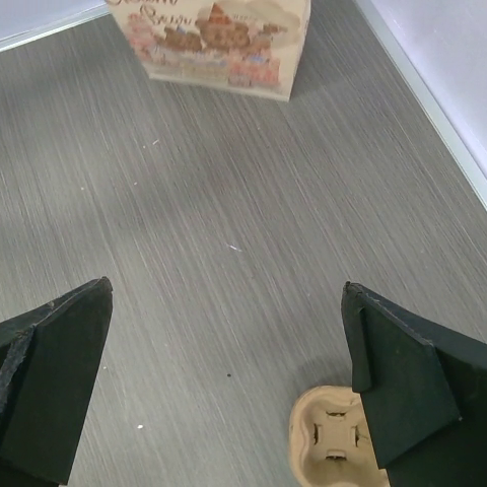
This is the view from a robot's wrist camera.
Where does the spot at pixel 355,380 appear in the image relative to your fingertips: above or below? below
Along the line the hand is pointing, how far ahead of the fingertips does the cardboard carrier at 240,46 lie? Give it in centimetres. 40.4
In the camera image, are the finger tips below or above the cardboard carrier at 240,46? below
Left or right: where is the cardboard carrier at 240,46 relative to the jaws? right
